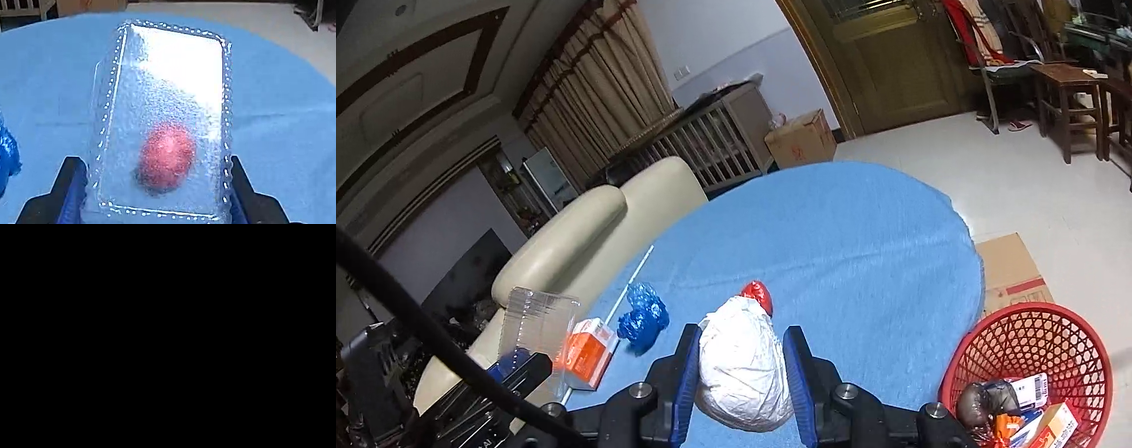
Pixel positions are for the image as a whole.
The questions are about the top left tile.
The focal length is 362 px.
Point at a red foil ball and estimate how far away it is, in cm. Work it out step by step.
Pixel: (168, 155)
Edge pixels: (156, 193), (177, 123)
Span in the image = sqrt((177 - 156)^2 + (193 - 123)^2) = 73 px
Real span: about 2.2 cm
Depth = focal length * real span / span in the image = 362 * 2.2 / 73 = 10.9 cm
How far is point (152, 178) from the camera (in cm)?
9.9
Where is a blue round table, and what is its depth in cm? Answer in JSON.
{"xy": [295, 140], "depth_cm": 45.8}
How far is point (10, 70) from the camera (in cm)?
67.8
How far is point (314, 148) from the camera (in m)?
0.44
